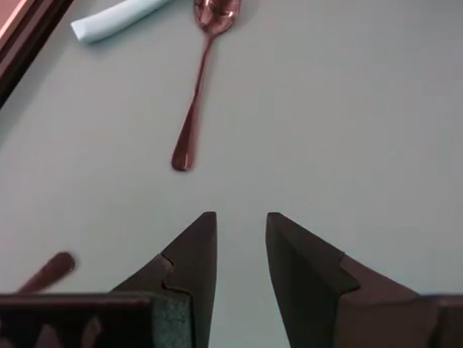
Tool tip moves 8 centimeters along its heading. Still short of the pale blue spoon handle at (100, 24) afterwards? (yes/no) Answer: yes
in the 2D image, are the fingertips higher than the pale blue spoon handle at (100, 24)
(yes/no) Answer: No.
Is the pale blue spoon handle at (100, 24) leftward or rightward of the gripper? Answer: Left, no doubt.
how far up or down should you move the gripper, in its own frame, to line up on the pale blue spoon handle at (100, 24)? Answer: It's 7.4 centimeters up in the gripper's frame.
